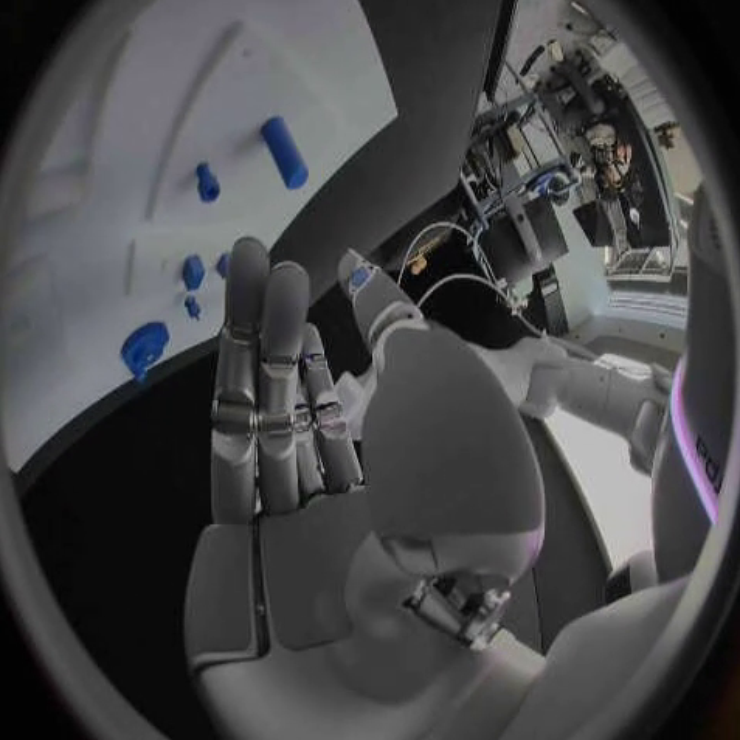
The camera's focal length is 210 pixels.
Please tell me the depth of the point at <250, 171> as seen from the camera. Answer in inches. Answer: 4.3 inches or so.
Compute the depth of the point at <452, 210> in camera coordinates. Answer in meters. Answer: The point at <452, 210> sits about 1.067 meters away.
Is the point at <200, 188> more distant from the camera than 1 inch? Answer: yes
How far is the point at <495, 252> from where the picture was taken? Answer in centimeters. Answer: It's about 101.5 centimeters away.
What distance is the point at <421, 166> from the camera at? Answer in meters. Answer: Looks like 0.270 meters.
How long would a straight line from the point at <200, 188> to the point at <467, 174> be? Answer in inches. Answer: ~53.9 inches
